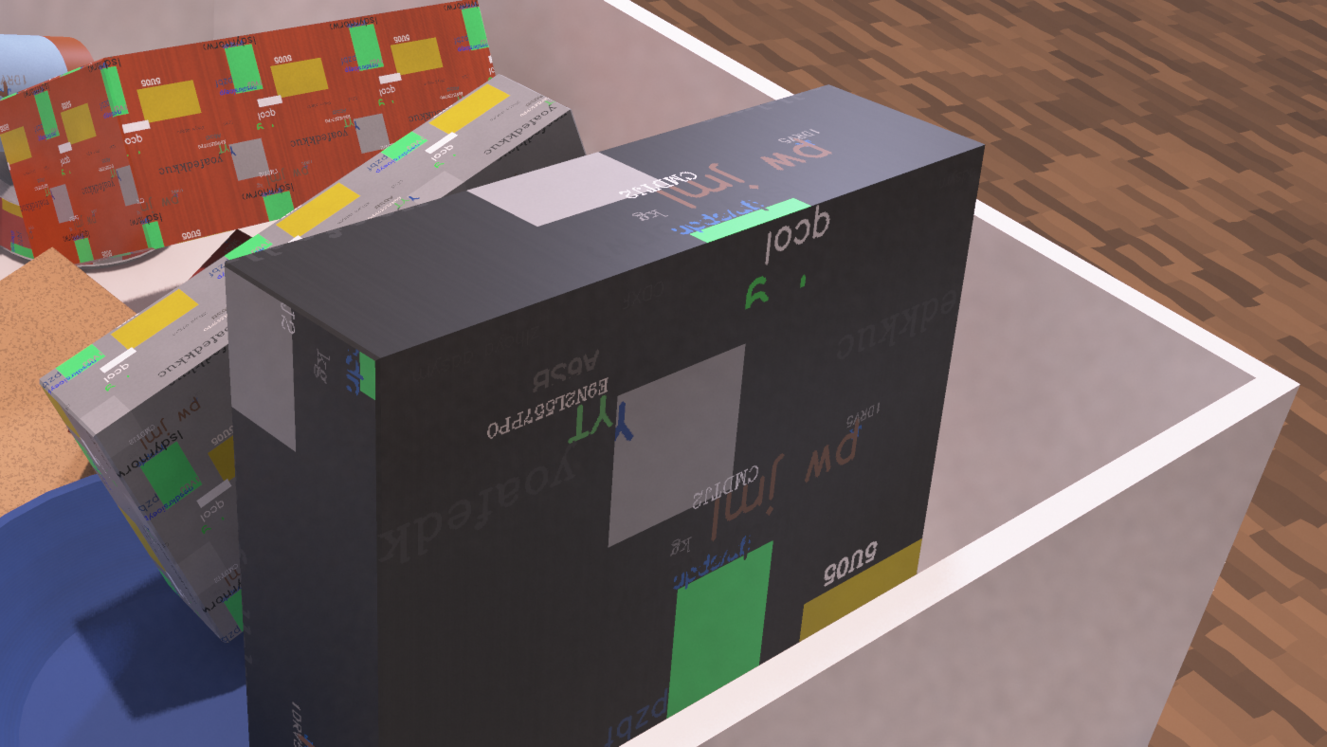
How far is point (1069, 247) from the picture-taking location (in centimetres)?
250.5

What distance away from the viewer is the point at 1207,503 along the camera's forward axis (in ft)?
1.852

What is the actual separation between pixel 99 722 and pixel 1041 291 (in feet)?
1.076

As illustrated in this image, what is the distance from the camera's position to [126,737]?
1.750 ft

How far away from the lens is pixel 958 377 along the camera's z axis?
656mm

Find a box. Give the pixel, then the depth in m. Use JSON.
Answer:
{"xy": [592, 428], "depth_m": 0.443}

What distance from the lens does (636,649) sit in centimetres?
49.3

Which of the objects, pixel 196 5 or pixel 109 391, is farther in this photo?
pixel 196 5

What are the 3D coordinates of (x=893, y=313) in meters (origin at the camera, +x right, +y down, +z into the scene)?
(0.065, -0.017, 0.518)

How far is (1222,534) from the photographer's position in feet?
1.939

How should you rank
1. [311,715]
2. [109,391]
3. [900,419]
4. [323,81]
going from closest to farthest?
1. [311,715]
2. [109,391]
3. [900,419]
4. [323,81]

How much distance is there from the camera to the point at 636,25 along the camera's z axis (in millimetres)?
722

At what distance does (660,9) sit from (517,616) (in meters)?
2.592

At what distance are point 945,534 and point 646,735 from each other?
0.990ft

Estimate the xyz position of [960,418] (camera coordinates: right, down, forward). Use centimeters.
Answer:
(10.6, 1.6, 66.1)

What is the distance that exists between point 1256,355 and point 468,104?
196.1cm

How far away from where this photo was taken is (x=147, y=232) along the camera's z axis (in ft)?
2.096

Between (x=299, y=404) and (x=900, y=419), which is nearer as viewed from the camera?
(x=299, y=404)
